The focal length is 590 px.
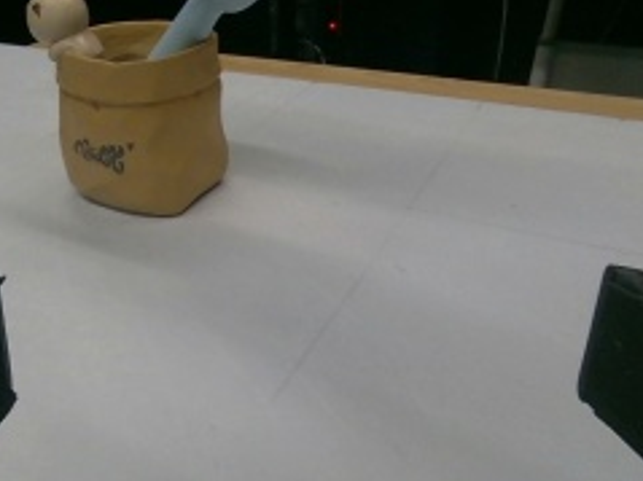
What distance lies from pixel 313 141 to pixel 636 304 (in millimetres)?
286

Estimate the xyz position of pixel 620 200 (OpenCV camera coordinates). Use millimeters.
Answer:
(138, -18, 295)

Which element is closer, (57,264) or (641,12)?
(57,264)

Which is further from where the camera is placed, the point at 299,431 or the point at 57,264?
the point at 57,264

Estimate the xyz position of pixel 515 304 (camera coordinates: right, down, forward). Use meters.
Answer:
(0.071, 0.024, 0.229)

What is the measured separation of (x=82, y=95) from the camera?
25.5 cm

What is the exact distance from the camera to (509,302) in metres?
0.231

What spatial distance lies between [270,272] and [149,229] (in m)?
0.069

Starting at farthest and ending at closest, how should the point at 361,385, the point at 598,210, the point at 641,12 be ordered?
the point at 641,12 → the point at 598,210 → the point at 361,385

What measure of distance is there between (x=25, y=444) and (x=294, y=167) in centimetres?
20.6

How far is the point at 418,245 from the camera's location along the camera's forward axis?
262mm

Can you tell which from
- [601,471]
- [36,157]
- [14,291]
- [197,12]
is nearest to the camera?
[601,471]

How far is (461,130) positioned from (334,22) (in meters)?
1.758

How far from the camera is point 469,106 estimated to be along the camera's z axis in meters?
0.401

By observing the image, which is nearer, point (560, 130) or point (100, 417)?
point (100, 417)

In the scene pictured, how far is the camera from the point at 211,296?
0.759 feet

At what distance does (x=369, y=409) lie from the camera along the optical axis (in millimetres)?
184

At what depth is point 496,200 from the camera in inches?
11.66

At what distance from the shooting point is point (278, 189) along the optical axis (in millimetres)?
307

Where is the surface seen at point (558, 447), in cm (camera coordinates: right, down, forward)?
(6.7, 6.0, 17.5)

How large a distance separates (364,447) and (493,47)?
164.1 cm

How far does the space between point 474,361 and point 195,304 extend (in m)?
0.105

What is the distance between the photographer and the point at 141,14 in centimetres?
144.5
